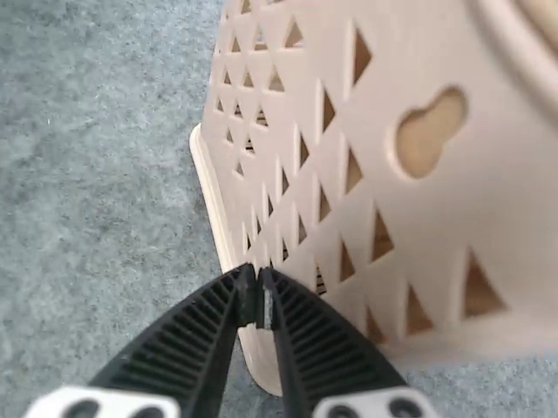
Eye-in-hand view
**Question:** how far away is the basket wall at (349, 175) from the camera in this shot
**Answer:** Approximately 93 millimeters

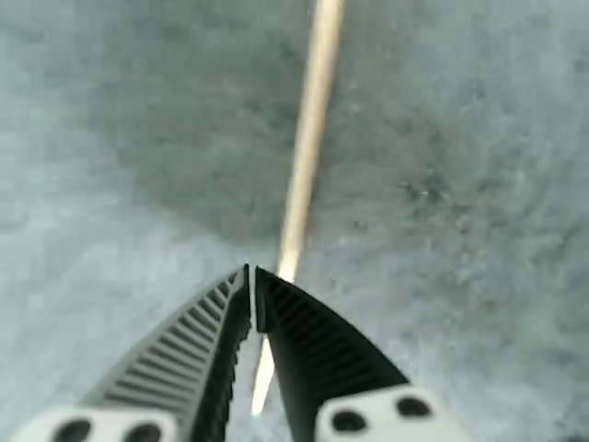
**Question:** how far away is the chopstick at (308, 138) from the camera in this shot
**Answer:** Approximately 123 millimeters

